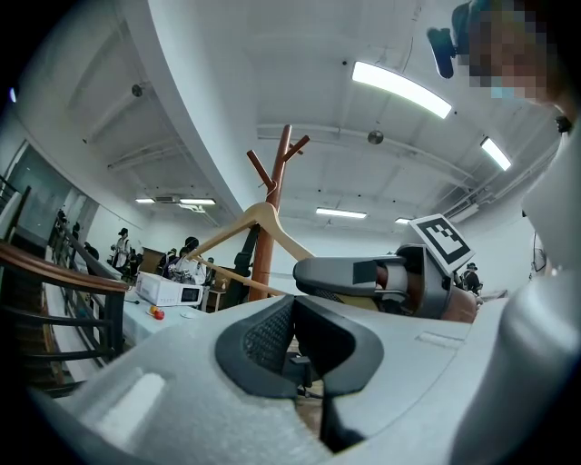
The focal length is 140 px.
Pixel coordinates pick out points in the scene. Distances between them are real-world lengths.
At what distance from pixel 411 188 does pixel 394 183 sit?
571 millimetres

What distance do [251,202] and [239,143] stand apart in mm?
1015

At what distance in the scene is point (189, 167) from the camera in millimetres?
2762

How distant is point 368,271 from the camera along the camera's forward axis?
102 millimetres

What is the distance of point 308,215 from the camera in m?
4.227

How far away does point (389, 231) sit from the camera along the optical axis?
13.663ft

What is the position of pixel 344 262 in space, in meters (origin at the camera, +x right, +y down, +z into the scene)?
(0.046, 0.028, 0.114)

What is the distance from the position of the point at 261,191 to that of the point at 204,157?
6.209 feet

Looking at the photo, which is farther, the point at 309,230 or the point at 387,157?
the point at 309,230

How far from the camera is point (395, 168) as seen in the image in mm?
2304

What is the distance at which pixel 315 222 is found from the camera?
14.327 ft

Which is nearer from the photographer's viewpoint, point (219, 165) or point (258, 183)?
point (219, 165)

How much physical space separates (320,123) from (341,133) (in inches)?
15.50

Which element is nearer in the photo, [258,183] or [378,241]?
[258,183]

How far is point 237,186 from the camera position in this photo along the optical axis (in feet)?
5.622

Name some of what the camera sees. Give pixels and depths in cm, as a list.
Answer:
- coat rack [281, 167]: 33.1 cm

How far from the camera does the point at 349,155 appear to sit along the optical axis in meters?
2.299

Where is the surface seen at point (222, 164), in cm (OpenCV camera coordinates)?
(-72.8, -69.7, 128.5)
